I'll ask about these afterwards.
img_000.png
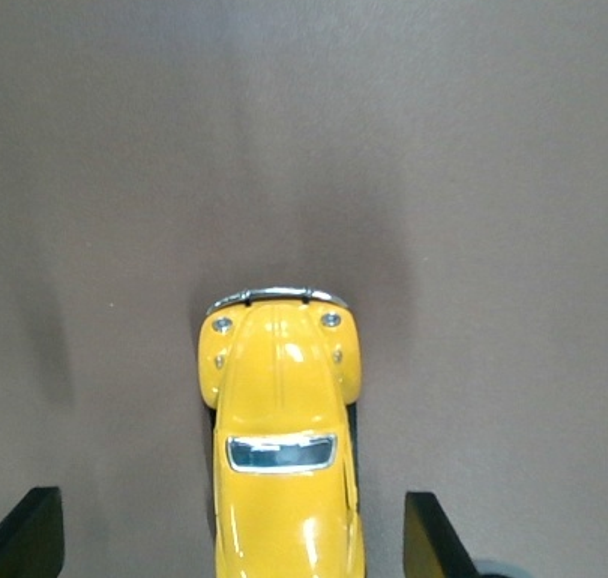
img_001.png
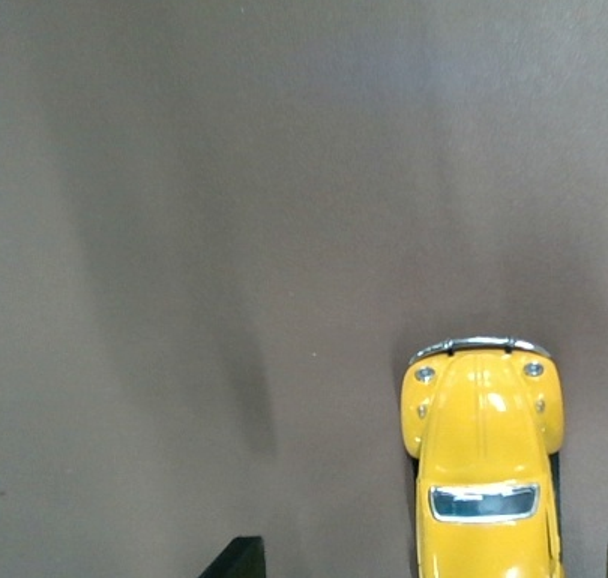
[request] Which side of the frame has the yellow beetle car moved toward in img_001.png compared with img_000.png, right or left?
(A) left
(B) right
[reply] B
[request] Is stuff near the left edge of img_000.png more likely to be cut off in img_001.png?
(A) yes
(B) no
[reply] B
